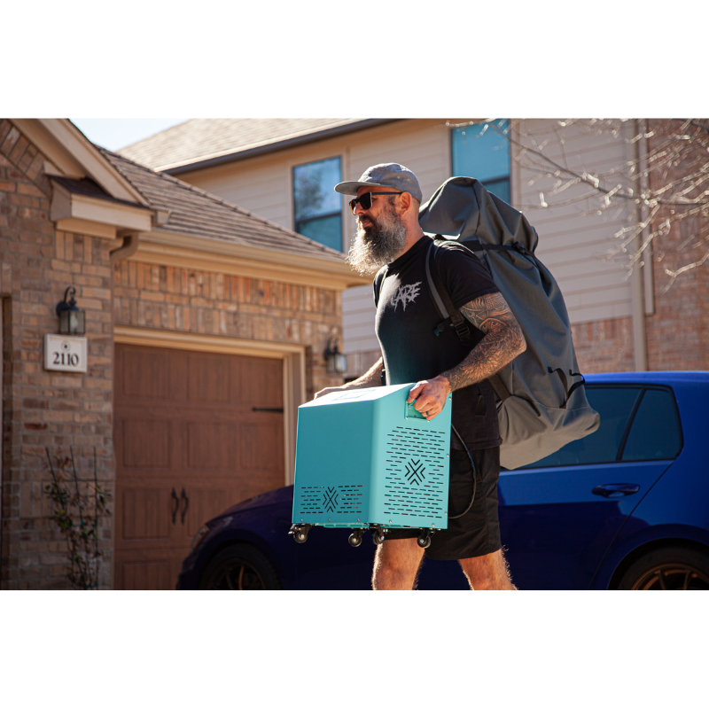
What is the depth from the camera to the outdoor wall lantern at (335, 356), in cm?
976.6
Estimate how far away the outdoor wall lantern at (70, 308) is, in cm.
740.2
